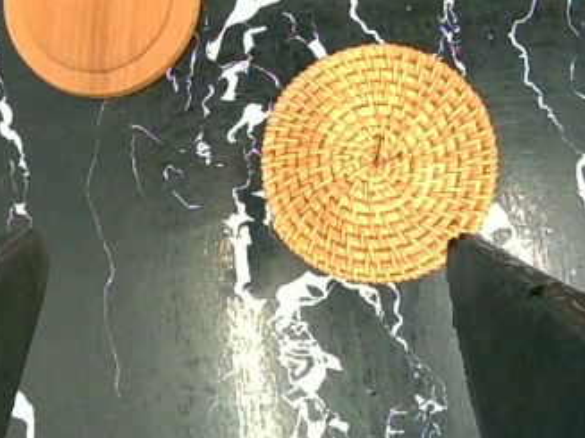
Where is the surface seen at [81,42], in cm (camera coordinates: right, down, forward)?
(-9.3, -7.8, 29.8)

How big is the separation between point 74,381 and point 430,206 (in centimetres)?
17.2

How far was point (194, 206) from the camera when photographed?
0.30m

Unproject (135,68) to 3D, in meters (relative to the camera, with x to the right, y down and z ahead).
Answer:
(-0.068, -0.065, 0.296)

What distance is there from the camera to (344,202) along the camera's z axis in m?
0.29

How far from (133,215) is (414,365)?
0.14 m

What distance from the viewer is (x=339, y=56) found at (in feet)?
0.96

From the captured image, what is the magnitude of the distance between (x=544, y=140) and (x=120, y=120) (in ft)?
0.59

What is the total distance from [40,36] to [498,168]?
20.6 cm

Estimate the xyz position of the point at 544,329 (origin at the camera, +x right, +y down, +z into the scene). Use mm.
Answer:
(35, 15, 102)

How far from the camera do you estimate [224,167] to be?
301 mm

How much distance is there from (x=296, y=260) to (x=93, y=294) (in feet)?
0.30

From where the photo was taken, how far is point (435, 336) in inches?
11.70

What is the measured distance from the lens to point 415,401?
0.30m

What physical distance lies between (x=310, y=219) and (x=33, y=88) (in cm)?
13.9

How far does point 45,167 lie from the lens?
0.31m

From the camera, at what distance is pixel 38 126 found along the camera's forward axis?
12.10 inches

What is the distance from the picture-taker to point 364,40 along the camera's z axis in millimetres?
295
